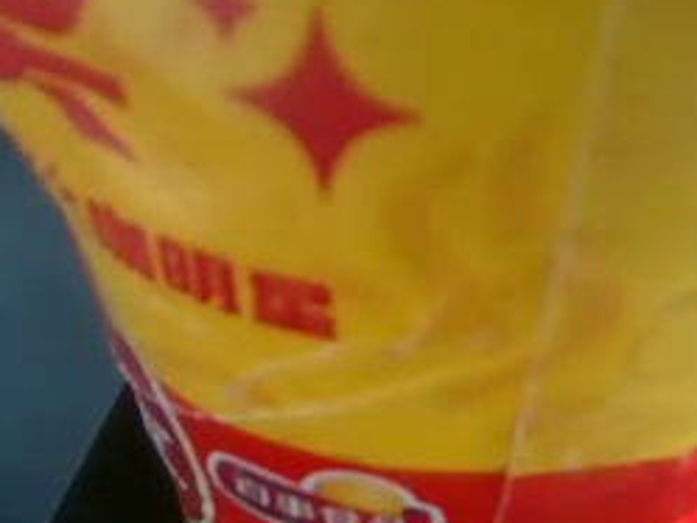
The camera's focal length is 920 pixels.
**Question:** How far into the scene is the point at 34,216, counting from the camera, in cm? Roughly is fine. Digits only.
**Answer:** 31

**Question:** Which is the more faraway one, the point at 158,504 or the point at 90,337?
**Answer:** point at 90,337

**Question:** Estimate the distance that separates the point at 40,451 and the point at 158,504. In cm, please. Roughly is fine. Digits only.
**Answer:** 19

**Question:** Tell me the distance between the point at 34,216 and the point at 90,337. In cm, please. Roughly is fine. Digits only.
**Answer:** 6

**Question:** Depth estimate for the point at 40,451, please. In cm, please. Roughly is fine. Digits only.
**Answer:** 26

